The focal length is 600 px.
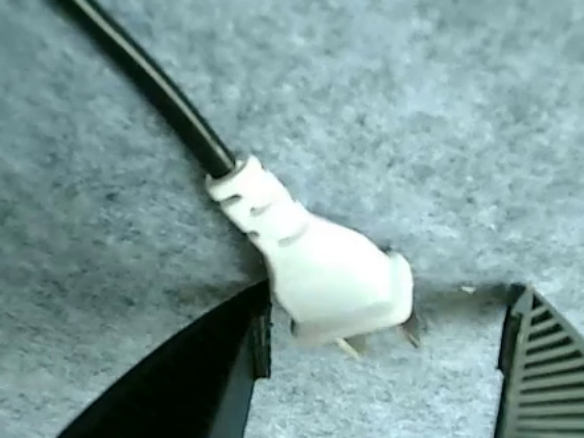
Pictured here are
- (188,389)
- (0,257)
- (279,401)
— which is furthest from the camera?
(279,401)

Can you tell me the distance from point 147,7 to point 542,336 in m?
0.084

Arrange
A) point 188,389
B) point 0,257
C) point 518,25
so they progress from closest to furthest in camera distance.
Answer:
point 518,25, point 188,389, point 0,257

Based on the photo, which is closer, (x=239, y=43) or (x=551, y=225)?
(x=239, y=43)

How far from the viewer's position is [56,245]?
114 millimetres

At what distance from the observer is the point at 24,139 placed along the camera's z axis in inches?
3.71

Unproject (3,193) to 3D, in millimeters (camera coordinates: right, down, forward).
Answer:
(-50, -4, 104)

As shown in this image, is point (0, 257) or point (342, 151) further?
point (0, 257)

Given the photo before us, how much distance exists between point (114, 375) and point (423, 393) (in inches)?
3.10

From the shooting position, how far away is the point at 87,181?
101 mm

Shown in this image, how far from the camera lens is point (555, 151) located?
0.090m

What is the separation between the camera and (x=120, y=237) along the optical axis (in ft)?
0.365

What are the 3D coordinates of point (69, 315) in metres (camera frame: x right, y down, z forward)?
(-0.049, 0.021, 0.133)

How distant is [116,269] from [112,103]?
0.137ft

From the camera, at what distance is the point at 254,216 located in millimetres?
97

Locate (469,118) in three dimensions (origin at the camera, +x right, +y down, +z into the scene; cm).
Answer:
(2.6, -1.5, 8.6)

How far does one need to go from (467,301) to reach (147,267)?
0.211ft

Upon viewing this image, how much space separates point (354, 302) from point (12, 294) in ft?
0.240

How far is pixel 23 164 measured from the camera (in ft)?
0.323

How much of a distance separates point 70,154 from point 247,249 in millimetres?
35

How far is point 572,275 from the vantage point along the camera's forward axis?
112 mm

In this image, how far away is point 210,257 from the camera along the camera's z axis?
0.115m

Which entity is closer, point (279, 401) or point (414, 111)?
point (414, 111)
